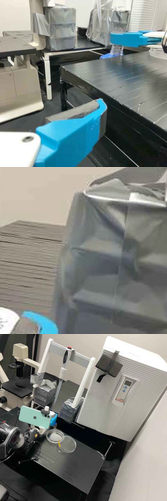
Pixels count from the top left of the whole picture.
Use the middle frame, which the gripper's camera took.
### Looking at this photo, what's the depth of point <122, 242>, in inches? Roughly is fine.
9 in.

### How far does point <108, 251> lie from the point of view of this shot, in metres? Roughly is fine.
0.22 m.

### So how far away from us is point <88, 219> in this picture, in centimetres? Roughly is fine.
22 cm.

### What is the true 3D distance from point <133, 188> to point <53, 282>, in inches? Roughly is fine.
8 in.

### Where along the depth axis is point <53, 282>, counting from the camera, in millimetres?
403 mm.

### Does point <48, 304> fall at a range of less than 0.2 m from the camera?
No.

